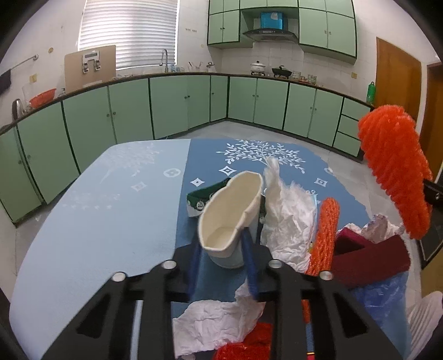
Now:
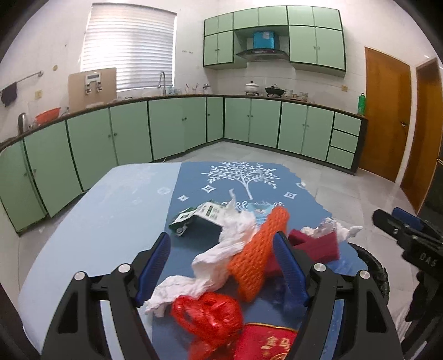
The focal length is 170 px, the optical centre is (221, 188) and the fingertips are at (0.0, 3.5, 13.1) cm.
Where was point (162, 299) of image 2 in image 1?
[194, 342]
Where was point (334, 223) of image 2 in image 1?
[386, 220]
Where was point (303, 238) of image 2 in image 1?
[358, 240]
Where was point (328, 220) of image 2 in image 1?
[380, 215]
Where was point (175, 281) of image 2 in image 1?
[208, 314]
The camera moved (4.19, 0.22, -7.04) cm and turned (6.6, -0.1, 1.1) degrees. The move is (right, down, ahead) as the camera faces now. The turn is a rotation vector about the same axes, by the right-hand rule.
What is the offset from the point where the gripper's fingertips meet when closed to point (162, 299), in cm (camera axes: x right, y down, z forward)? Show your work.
Same point in image 1: (194, 342)
Lens distortion: too large to triangulate
Depth ≈ 13.6 cm
Right of the camera ≈ -5.9 cm
Down from the camera ≈ 11.1 cm
Offset = (right, down, depth) - fingertips = (-5.9, 11.1, 13.6) - (0.0, 3.5, 13.1) = (-5.9, 7.6, 0.5) cm
Would closing now pinch that exact spot? no
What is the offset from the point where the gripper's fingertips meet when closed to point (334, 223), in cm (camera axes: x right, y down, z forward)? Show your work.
Same point in image 1: (386, 220)
Lens distortion: too large to triangulate
Depth ≈ 18.3 cm
Right of the camera ≈ 14.8 cm
Down from the camera ≈ 4.6 cm
Offset = (right, down, depth) - fingertips = (14.8, 4.6, 18.3) - (0.0, 3.5, 13.1) = (14.8, 1.1, 5.2) cm
Would closing now pinch that exact spot? no
